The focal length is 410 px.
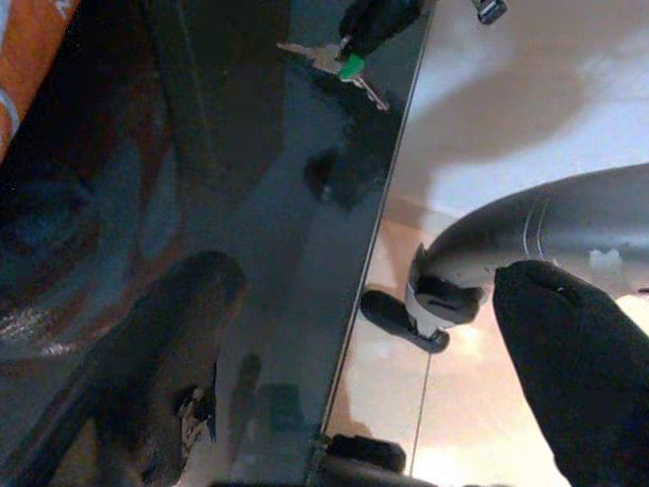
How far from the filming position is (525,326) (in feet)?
0.28

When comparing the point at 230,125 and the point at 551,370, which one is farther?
the point at 230,125

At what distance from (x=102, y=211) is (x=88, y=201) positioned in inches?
0.40

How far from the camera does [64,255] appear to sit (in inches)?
8.85

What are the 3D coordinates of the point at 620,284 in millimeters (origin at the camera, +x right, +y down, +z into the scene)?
(215, 31, 303)

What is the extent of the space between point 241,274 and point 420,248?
474 millimetres

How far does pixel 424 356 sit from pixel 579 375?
863 millimetres

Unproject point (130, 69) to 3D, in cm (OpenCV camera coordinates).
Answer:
(-12.9, -11.3, 26.9)

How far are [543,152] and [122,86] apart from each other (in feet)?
2.00

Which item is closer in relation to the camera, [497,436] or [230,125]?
[230,125]

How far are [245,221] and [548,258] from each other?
24.5cm

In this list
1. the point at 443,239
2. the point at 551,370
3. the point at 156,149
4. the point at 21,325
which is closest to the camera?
the point at 551,370

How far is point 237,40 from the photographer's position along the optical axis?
0.948 ft

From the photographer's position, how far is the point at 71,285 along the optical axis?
0.22 m

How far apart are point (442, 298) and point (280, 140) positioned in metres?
0.33

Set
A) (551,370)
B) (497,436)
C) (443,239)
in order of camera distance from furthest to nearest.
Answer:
(497,436)
(443,239)
(551,370)

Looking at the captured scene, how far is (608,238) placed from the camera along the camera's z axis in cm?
29.1

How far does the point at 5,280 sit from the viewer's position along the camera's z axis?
21.6cm

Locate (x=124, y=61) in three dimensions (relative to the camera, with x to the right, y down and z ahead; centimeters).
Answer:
(-13.4, -11.9, 26.9)

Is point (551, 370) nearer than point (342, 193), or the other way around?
point (551, 370)

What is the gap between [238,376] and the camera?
0.717 ft

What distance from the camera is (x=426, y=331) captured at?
2.455ft

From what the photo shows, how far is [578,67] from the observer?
492 millimetres
